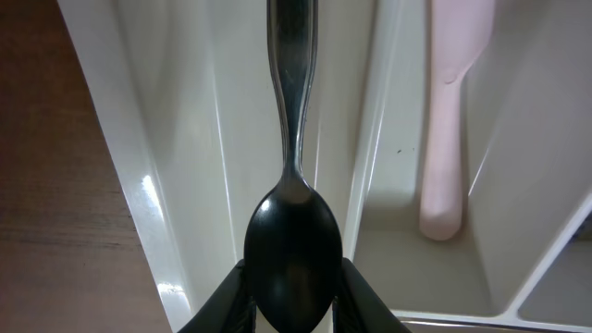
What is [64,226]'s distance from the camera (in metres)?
0.209

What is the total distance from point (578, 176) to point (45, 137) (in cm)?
25.4

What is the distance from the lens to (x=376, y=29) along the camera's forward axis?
123mm

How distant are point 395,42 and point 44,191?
22.6 centimetres

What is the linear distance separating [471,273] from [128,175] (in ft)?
0.564

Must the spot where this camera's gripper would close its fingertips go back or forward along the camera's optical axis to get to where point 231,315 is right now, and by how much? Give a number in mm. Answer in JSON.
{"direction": "back", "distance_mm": 33}

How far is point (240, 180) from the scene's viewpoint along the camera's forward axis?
0.565 feet

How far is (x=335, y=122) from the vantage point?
14.7cm

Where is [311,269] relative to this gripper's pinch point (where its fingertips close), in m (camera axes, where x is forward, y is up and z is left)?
(-0.012, 0.005, -0.005)

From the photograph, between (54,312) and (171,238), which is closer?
(171,238)

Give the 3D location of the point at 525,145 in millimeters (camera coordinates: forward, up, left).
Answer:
(130, 9, -100)

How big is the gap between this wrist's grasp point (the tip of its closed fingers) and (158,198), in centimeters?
6.6

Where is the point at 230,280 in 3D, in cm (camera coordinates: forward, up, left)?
(7.5, -2.9, 1.7)

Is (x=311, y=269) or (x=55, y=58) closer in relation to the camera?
(x=311, y=269)

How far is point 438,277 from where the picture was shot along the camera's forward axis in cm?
16.1

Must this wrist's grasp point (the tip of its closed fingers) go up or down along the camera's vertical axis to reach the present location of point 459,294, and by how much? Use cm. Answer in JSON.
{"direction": "down", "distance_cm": 3.2}

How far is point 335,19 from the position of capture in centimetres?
12.2

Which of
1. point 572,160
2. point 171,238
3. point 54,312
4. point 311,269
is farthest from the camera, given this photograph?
point 54,312

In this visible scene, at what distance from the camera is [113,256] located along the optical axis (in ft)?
0.732

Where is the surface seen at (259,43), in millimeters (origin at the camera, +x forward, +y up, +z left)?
(130, 54, 16)

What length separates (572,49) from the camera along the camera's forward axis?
108mm

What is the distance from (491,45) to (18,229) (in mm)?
311

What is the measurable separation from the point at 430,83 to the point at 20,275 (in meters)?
0.333

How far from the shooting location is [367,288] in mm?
71

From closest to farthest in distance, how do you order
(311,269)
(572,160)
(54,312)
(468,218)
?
(311,269), (572,160), (468,218), (54,312)

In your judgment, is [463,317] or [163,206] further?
[463,317]

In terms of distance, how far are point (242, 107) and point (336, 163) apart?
0.056m
